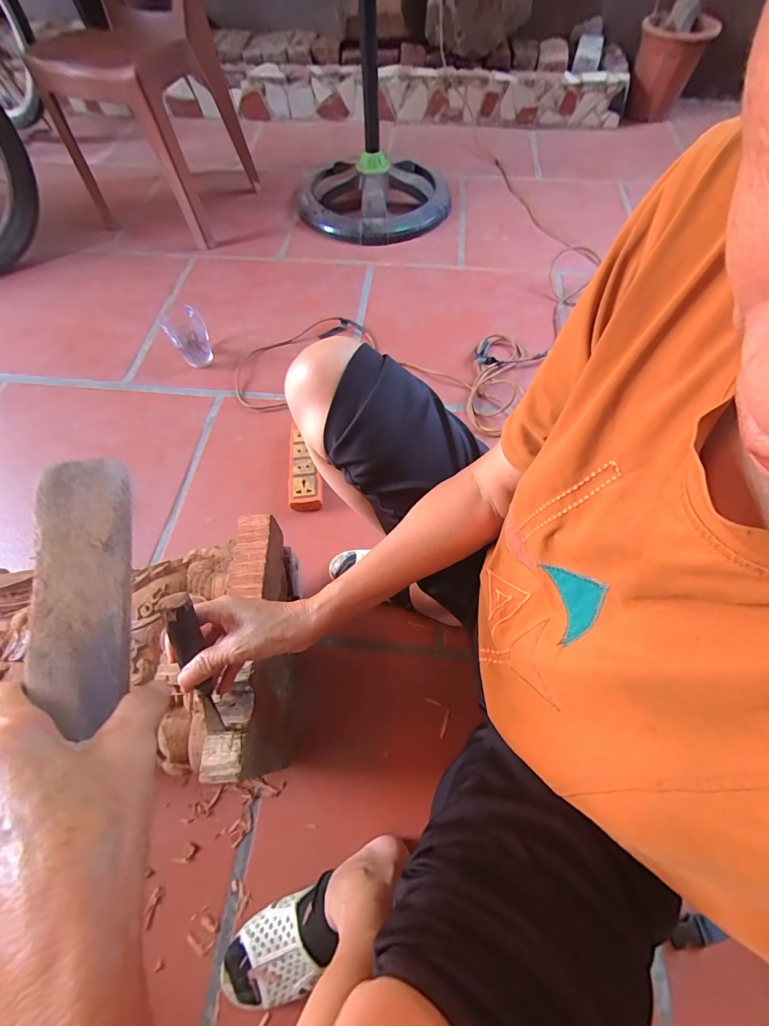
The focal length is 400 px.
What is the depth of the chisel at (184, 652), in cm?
37.3
